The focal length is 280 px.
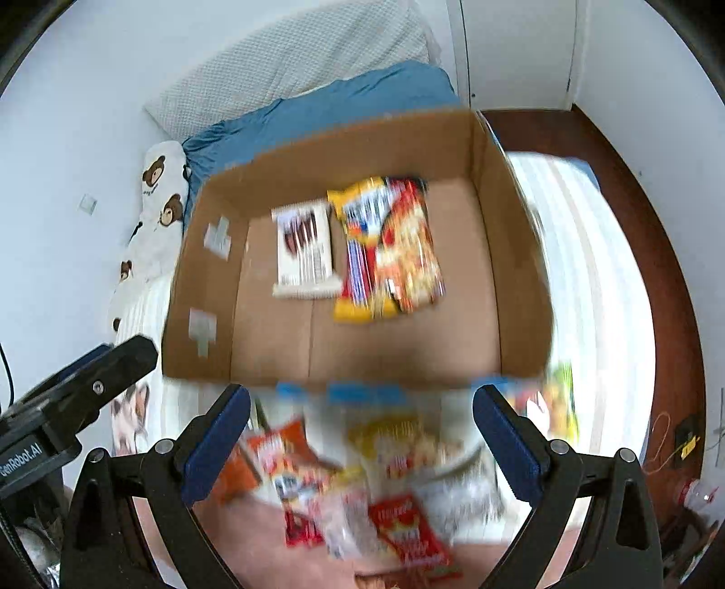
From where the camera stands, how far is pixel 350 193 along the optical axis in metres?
0.304

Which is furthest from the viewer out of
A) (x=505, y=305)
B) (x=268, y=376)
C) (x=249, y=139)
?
(x=249, y=139)

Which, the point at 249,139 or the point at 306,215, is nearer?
the point at 306,215

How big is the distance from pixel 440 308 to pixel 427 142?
176mm

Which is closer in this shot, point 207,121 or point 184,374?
point 184,374

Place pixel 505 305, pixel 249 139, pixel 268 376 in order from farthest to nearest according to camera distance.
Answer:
1. pixel 249 139
2. pixel 268 376
3. pixel 505 305

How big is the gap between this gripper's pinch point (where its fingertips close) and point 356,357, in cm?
15.1

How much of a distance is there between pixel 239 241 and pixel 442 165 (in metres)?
0.288

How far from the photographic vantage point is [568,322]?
0.753 feet

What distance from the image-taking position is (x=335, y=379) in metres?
0.282

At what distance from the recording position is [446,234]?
0.279m

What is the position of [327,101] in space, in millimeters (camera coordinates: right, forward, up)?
(-161, 1139, 1056)

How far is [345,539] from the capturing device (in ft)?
0.780

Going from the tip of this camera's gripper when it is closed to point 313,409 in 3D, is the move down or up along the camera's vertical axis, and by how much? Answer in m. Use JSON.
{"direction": "down", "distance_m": 0.078}

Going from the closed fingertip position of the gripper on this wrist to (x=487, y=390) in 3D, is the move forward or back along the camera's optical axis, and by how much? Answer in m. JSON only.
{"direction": "back", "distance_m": 0.035}

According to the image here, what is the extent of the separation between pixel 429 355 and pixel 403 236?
0.384 feet

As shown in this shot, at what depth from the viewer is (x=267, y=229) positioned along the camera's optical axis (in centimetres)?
36.0

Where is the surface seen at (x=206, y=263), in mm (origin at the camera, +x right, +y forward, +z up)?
(-196, 317, 57)

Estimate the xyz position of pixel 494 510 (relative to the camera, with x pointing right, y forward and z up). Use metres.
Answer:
(0.140, 0.203, -0.210)

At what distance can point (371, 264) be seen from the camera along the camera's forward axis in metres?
0.268

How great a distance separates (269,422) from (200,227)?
0.261 meters

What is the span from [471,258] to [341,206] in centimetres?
15.2

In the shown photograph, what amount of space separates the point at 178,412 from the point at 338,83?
64.21 inches

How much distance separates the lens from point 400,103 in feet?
3.589

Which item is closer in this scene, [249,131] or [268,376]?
[268,376]

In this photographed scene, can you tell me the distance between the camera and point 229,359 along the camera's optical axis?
0.335 m

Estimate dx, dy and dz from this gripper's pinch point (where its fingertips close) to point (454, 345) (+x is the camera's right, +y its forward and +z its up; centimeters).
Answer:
(9.1, 12.4, -0.1)
